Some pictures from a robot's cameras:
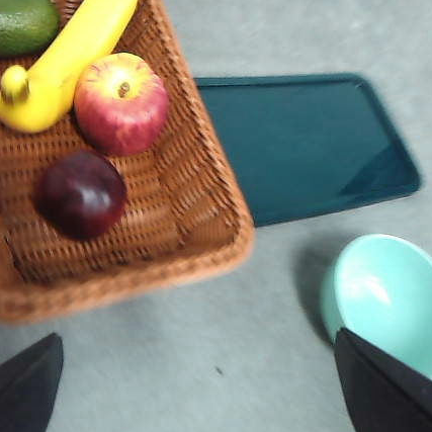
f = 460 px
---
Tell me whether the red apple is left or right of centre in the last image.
left
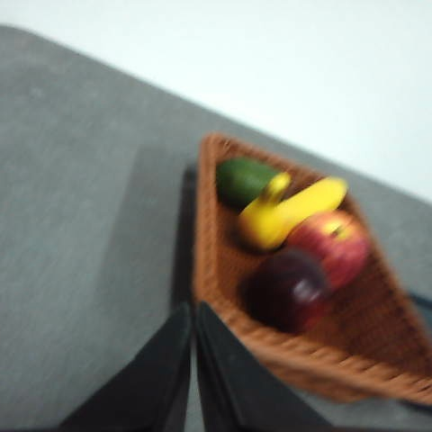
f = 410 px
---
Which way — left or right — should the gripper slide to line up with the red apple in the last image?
right
